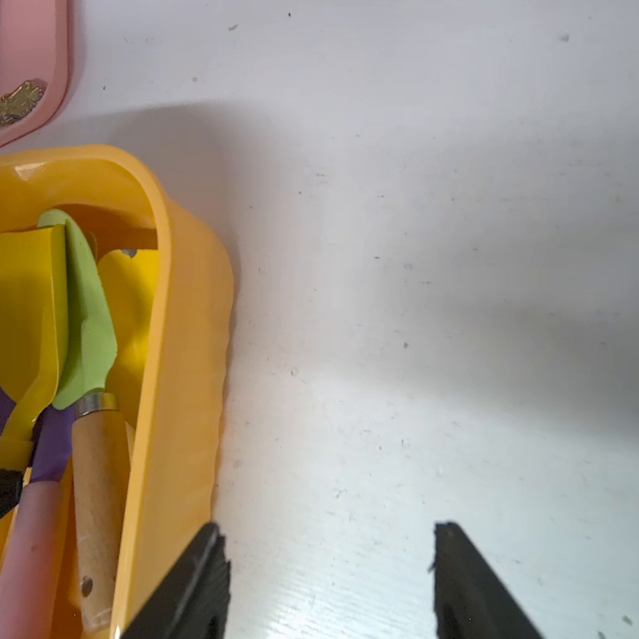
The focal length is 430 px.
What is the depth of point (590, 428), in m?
0.158
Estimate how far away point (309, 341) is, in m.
0.199
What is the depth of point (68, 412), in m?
0.206
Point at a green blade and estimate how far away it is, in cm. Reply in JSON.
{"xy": [91, 331], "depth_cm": 20.7}
